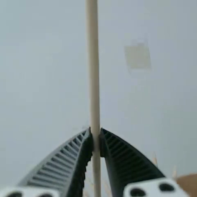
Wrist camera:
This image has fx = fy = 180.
The z-distance from the camera to pixel (158, 87) is 16.2 in.
The z-distance from the camera to pixel (168, 87) is 16.3 in.
The z-distance from the camera to pixel (187, 22) is 15.8 in.
